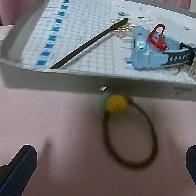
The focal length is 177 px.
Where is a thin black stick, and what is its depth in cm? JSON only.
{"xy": [88, 45], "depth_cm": 20.1}
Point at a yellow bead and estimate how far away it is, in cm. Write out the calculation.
Position in the image: (116, 103)
Opposite edges: (104, 104), (128, 104)
Apparent size = 128 - 104 = 24 px
Physical size ~ 2.0 cm
Depth = focal length * physical size / apparent size = 177 * 2.0 / 24 = 14.8 cm
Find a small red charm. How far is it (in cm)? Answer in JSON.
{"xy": [157, 38], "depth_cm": 19.3}
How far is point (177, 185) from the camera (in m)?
0.128
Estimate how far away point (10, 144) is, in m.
0.124
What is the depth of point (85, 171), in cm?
12.5
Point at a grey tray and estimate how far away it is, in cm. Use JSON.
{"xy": [128, 91], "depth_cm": 17.2}
